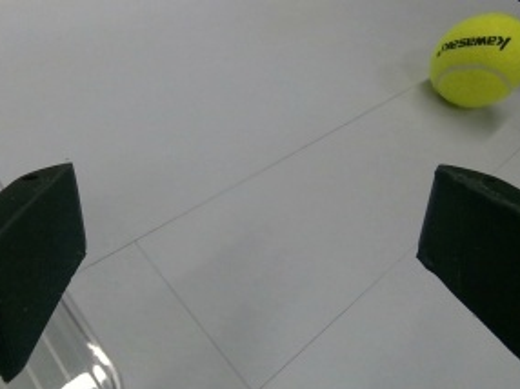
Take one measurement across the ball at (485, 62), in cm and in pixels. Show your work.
Actual span ≈ 6.2 cm
Edge pixels: (451, 28), (511, 89)
Span in pixels = √((511 − 451)² + (89 − 28)²) = 86 px
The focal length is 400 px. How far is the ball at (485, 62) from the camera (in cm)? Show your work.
Distance = focal length × actual span ÷ span in pixels = 400 × 6.2 ÷ 86 = 28.8 cm
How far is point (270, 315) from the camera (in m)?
0.185
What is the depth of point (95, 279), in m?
0.181
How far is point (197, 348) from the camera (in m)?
0.171
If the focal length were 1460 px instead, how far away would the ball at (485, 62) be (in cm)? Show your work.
Distance = focal length × actual span ÷ span in pixels = 1460 × 6.2 ÷ 86 = 105.3 cm
